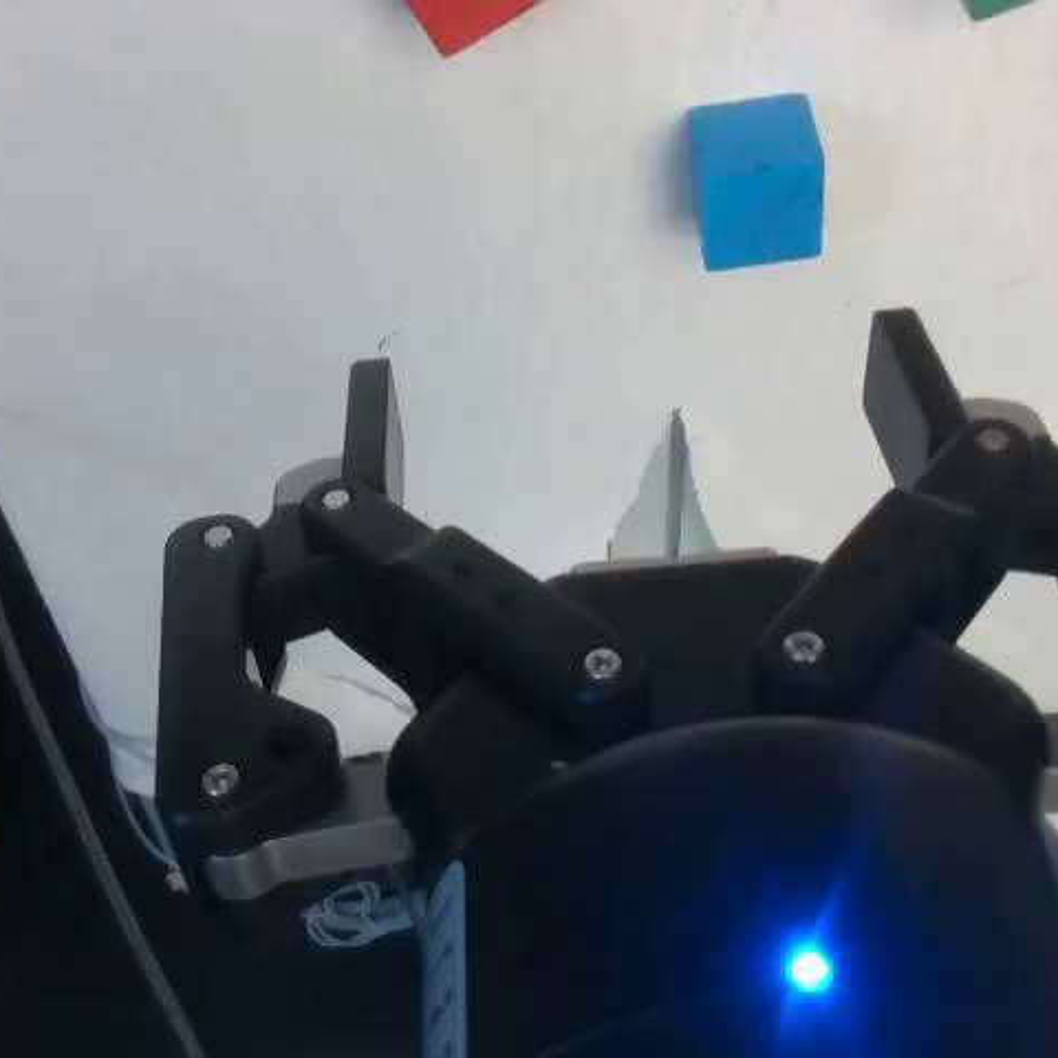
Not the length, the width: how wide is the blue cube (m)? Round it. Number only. 0.05
